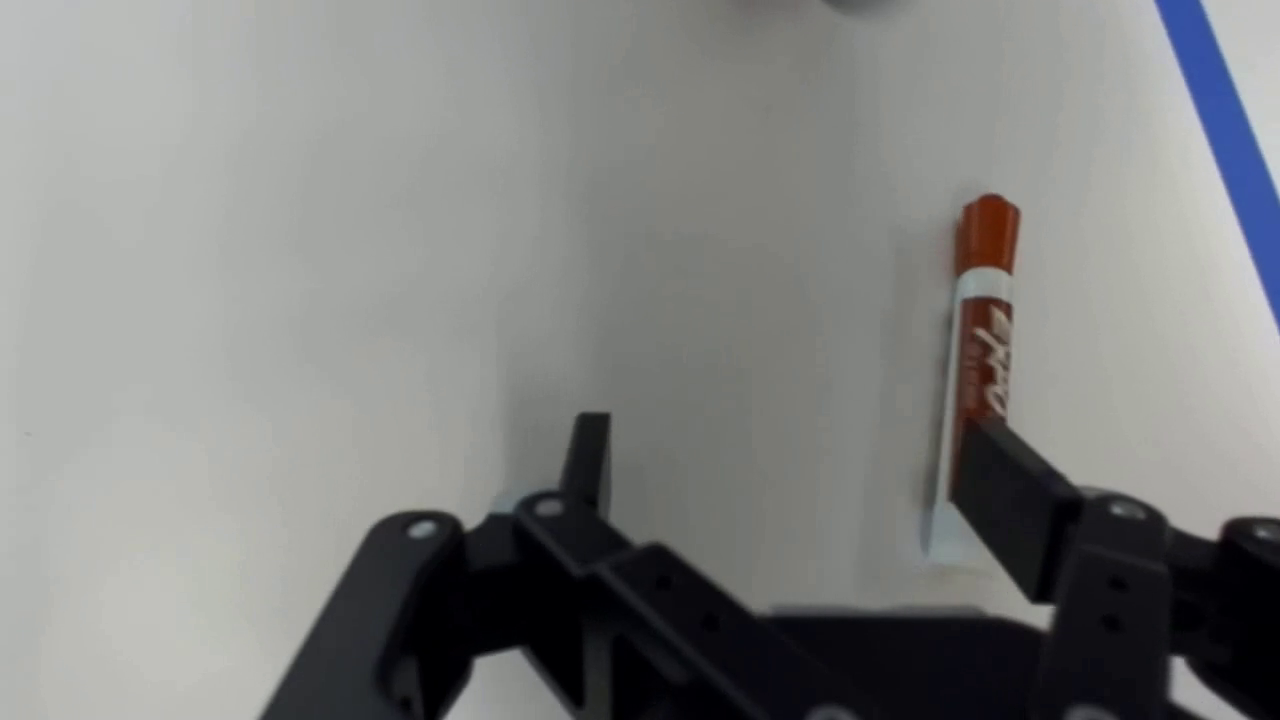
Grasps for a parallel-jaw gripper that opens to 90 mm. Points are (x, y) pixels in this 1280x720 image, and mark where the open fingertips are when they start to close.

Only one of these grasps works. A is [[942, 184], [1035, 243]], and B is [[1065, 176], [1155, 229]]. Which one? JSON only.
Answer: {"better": "A", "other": "misses"}

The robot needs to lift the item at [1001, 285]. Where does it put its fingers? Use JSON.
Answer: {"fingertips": [[923, 285], [1027, 324]]}

